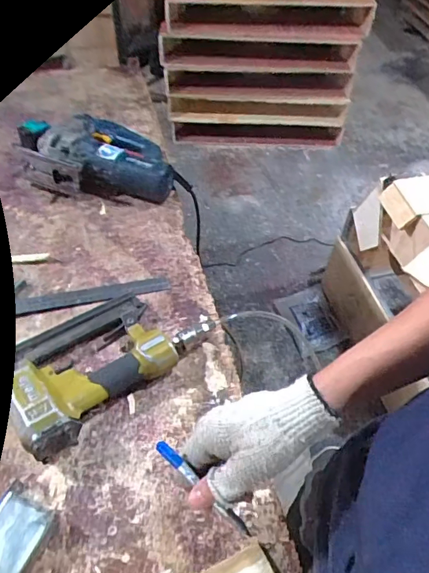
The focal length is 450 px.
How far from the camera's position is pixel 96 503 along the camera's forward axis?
0.49 m

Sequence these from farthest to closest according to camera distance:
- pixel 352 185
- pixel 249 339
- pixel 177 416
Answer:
pixel 352 185 → pixel 249 339 → pixel 177 416

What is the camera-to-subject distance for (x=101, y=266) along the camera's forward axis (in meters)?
0.69

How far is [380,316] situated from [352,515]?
101.7 cm

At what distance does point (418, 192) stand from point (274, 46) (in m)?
1.04

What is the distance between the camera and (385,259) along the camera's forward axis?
1.48 metres

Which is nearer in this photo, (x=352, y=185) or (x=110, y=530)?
(x=110, y=530)

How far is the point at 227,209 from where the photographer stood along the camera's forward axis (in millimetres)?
1825

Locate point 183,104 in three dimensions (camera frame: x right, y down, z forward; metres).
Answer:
(-0.130, -0.771, 1.926)

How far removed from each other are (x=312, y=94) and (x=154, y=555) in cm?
182.6

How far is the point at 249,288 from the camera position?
1.57 meters

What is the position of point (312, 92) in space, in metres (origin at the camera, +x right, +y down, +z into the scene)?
(0.403, -0.797, 1.870)

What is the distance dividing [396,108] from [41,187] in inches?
75.03

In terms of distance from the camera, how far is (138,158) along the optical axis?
2.490 feet

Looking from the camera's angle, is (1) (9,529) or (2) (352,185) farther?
(2) (352,185)

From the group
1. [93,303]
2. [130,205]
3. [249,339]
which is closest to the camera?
[93,303]

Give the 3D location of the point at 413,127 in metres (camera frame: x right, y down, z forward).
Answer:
(0.898, -0.716, 2.048)

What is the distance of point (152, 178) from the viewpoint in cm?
74.7

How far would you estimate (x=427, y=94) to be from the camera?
2.14 m

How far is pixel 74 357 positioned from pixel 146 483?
0.621ft

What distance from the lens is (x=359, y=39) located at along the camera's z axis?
1.59 metres

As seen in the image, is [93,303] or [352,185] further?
[352,185]

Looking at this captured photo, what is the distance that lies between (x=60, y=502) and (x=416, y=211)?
3.005 feet
